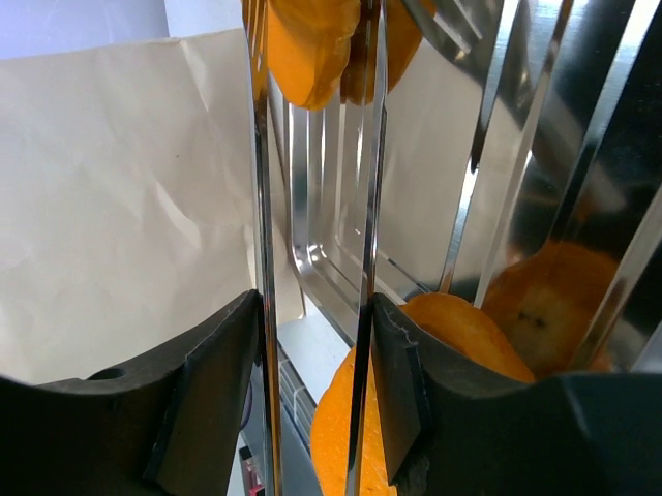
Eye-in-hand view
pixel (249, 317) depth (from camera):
12.9cm
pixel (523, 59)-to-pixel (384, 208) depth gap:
9.6cm
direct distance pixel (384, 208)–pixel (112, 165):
18.8cm
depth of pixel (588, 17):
12.1cm
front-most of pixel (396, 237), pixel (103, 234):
pixel (396, 237)
